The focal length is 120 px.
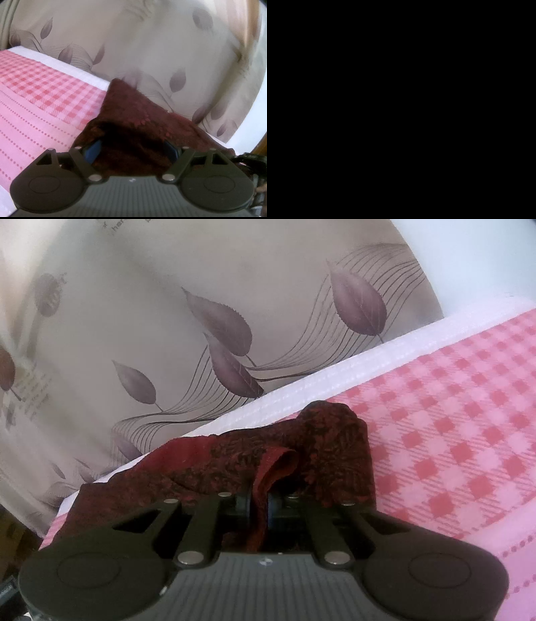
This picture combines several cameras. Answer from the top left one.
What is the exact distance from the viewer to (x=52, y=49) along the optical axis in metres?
0.33

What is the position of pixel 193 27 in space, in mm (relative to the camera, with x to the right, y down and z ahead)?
(180, -248, 279)

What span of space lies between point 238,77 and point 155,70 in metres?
0.32

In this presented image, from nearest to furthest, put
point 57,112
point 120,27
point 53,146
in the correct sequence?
point 53,146
point 57,112
point 120,27

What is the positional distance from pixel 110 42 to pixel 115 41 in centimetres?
1.6

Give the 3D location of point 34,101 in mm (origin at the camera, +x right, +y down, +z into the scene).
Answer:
(-174, -15, 167)

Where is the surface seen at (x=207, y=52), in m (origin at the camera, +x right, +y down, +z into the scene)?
(0.234, -0.184, 0.313)

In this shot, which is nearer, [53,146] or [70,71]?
[53,146]

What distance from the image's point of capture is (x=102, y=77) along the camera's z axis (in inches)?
14.86

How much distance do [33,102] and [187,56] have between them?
0.41 m

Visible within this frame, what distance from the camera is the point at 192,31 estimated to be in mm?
287

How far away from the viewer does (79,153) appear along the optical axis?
8.4cm

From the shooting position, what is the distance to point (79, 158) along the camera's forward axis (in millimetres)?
77

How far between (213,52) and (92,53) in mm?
386

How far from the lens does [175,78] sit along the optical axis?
377 millimetres

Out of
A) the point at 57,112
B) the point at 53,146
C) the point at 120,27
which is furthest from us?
the point at 120,27

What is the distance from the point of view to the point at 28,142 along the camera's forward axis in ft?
0.37

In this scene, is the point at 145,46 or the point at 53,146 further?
the point at 145,46

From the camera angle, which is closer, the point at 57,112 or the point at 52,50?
the point at 57,112

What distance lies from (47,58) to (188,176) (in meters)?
0.46

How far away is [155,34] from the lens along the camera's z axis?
0.31 m

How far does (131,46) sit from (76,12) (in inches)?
8.70

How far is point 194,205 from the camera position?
3.6 cm
